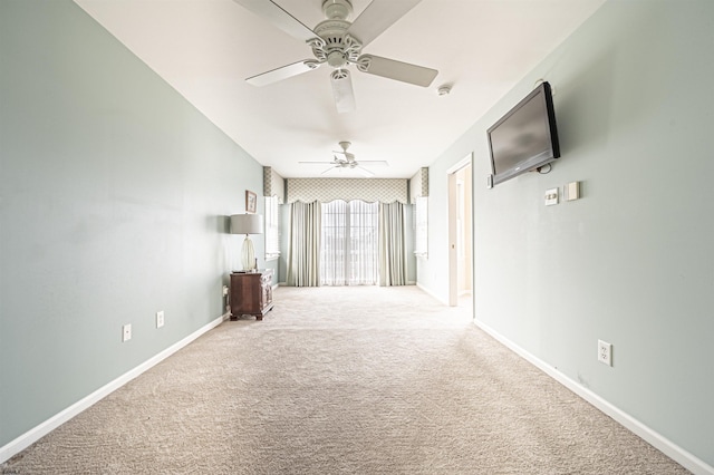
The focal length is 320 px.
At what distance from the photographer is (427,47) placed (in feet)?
7.61

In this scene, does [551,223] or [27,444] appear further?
[551,223]

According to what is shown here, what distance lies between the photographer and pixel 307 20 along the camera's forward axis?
80.7 inches

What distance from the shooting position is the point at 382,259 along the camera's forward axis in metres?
7.23

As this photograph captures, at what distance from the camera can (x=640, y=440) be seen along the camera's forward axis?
1620mm

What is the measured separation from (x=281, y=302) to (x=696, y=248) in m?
4.88

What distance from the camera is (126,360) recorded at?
7.57 ft

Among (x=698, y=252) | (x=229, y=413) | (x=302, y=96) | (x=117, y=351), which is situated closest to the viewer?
(x=698, y=252)

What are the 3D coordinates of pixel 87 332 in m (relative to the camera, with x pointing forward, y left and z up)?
(1.99, 1.68, -0.59)

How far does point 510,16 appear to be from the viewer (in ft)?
6.49

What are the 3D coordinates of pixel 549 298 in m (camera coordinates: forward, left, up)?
(2.42, -1.46, -0.46)

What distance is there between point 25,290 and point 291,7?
2116 mm

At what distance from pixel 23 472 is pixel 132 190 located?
5.67 feet

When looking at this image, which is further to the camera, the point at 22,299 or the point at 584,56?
the point at 584,56

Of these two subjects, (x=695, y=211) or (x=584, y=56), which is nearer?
(x=695, y=211)

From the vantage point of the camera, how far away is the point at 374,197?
23.4ft

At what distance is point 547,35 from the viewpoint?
2188mm

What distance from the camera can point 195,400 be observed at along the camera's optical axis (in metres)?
2.03

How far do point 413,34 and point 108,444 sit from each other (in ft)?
9.74

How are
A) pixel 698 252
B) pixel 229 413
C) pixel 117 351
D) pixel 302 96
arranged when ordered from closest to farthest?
pixel 698 252, pixel 229 413, pixel 117 351, pixel 302 96

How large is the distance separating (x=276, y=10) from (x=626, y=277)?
231cm

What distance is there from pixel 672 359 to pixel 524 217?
4.73ft

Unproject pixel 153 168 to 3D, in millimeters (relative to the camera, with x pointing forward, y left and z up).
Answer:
(2672, 1704, 574)
